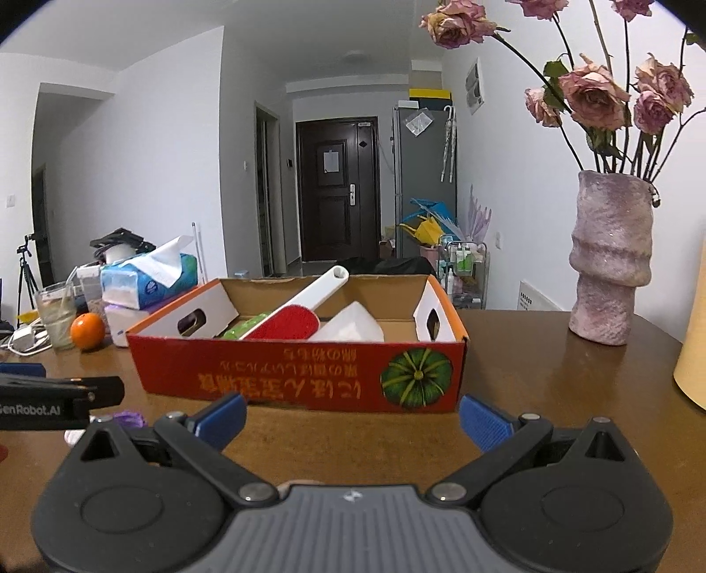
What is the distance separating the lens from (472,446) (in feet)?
0.76

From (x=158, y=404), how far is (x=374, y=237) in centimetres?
455.1

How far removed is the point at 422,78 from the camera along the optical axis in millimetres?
2855

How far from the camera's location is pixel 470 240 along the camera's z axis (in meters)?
2.12

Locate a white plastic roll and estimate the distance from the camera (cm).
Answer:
(349,329), 26.5 cm

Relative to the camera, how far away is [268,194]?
3.68m

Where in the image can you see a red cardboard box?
[309, 379]

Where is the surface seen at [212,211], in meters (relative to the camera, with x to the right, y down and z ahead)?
(-1.192, -0.897, 2.488)

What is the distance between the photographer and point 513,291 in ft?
4.76

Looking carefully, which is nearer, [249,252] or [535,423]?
[535,423]

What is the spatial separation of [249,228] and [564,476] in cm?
336.4

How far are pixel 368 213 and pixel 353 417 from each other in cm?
453.4

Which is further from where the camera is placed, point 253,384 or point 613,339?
point 613,339

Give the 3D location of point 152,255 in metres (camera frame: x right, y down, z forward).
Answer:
(-0.307, -0.095, 0.426)

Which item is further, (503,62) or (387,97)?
(387,97)

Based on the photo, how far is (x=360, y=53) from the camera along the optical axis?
2889mm

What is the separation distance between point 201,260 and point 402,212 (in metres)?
1.83

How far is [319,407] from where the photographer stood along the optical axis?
0.28 meters

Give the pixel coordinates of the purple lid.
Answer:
(129, 418)

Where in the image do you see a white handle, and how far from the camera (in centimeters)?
[321,289], 41.2 centimeters

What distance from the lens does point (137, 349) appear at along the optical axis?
0.28m
